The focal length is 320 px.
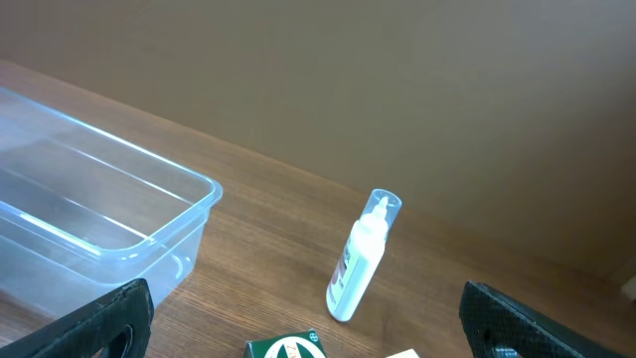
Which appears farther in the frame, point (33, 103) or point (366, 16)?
point (366, 16)

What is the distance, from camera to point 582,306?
510 millimetres

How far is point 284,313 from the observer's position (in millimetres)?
320

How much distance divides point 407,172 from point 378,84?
0.173 meters

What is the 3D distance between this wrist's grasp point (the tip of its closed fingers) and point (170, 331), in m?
0.231

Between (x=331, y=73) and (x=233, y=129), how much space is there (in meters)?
0.223

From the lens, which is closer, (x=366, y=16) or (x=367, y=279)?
(x=367, y=279)

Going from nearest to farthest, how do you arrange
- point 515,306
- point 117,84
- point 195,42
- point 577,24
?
point 515,306
point 577,24
point 195,42
point 117,84

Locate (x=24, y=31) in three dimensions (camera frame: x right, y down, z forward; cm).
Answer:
(-57.6, -29.0, 63.4)

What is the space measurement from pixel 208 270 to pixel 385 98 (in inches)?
15.50

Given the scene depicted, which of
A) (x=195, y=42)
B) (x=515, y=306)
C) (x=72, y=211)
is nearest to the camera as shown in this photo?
(x=515, y=306)

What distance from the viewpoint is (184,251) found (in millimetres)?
278

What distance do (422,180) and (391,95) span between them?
0.170 m

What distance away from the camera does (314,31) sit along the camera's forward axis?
53.0cm

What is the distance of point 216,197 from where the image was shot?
29.0cm

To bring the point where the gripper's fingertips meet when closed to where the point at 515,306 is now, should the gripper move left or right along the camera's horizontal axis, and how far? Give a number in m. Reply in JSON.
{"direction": "right", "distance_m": 0.047}

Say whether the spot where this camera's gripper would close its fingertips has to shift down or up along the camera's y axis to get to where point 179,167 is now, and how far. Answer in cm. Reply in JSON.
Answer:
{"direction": "up", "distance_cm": 4.5}

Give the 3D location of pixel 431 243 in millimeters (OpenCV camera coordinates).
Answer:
(196, 110, 540)

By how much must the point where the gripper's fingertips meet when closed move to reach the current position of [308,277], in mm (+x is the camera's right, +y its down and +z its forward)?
(-7, 82, 282)

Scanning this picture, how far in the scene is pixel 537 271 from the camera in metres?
0.565

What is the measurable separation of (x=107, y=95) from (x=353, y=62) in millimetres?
504

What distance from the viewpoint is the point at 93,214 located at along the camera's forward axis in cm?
35.9

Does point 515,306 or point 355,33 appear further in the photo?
point 355,33

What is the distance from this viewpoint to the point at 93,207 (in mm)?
361

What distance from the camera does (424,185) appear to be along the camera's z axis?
1.989 feet

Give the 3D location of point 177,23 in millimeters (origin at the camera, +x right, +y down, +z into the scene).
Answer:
(-245, -274, 569)

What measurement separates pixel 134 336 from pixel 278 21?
54.2 centimetres
